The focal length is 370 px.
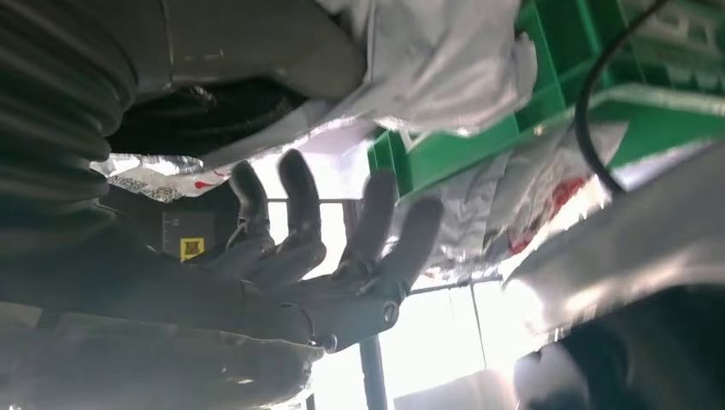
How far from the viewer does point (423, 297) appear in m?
2.854

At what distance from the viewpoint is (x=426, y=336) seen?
2.817 m

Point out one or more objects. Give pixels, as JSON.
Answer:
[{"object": "package", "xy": [436, 59]}]

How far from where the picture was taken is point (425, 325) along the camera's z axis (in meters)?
2.827
